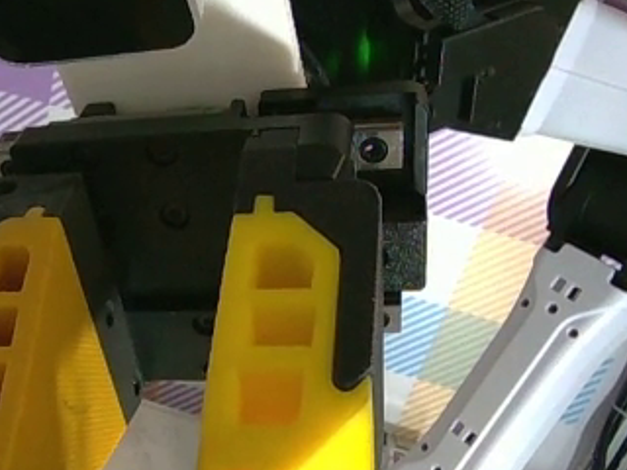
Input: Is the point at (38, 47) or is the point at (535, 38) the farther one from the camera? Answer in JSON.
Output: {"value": "point at (535, 38)"}
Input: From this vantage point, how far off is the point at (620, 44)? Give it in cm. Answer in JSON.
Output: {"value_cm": 33.0}
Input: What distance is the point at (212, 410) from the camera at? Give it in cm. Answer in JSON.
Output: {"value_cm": 11.1}
